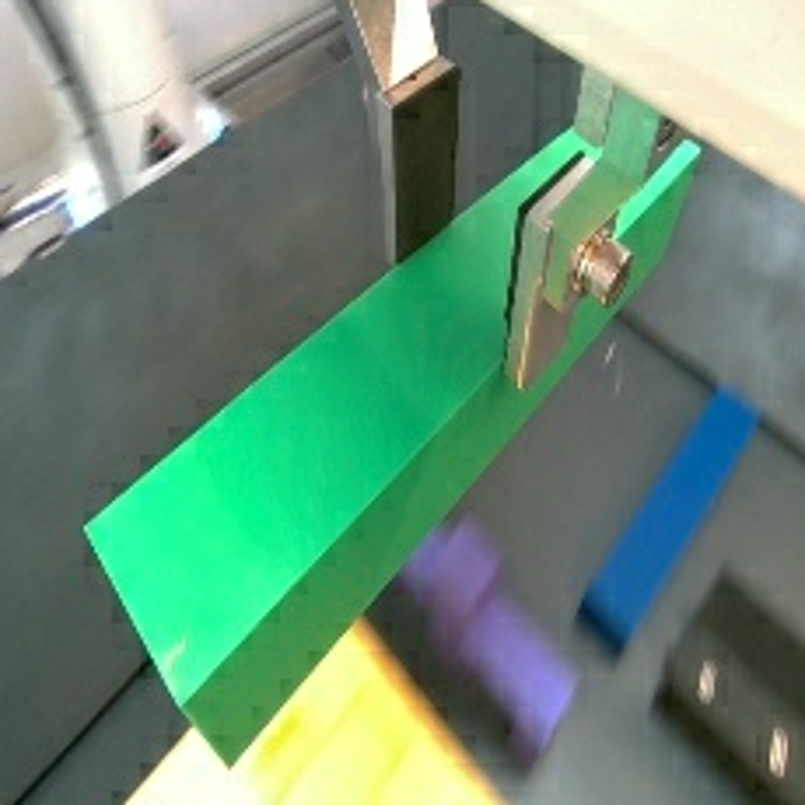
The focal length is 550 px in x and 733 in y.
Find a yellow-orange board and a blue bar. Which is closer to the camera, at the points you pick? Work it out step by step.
Yellow-orange board: at (355, 754), depth ~ 31.6 cm
Blue bar: at (642, 561), depth ~ 38.7 cm
Compare the depths: 31.6 < 38.7
Answer: yellow-orange board
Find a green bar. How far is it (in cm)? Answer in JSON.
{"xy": [257, 544], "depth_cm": 12.6}
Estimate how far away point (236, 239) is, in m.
0.413
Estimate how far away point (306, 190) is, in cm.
44.5
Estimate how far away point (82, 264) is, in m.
0.357
